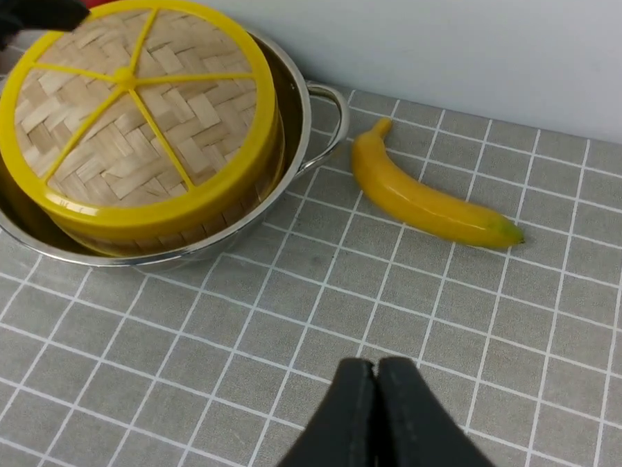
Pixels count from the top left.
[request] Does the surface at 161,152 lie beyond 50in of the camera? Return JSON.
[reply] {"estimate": false}
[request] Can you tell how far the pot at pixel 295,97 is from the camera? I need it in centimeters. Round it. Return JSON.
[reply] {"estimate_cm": 56}
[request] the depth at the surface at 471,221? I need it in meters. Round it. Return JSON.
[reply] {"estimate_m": 0.53}
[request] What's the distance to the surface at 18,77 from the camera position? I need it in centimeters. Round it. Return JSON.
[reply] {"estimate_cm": 54}
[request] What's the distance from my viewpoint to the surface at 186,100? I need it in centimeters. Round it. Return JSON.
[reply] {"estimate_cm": 51}
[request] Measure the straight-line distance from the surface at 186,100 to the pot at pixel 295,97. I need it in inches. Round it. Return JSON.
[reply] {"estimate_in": 4}
